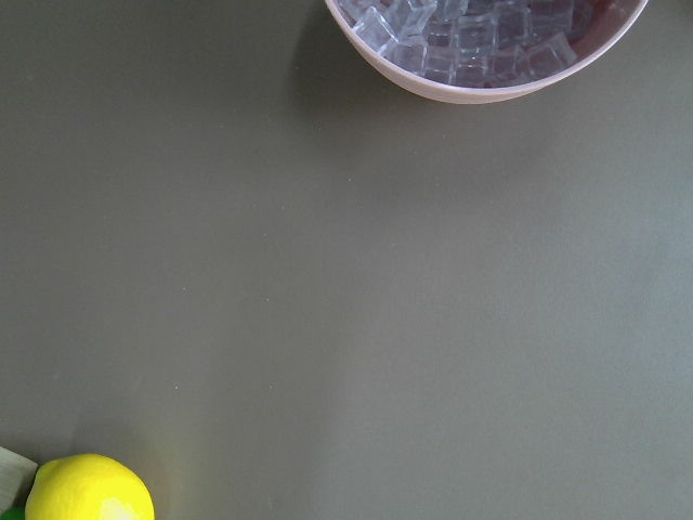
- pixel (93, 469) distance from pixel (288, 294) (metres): 0.178
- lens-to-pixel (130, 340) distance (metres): 0.379
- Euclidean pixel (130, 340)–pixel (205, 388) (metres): 0.068
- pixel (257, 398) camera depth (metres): 0.374
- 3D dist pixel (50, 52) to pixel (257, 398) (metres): 0.310
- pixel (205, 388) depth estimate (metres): 0.376
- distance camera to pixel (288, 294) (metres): 0.374
